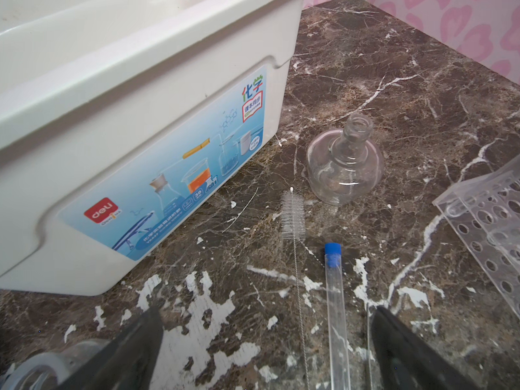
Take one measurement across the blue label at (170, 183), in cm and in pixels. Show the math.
Real size ≈ 17.9 cm
Edges: (94, 239), (264, 115)
Size in the image = √((264 - 94)² + (239 - 115)²) = 210 px
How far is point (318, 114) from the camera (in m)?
0.329
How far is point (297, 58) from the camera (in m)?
0.403
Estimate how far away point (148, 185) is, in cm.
15.9
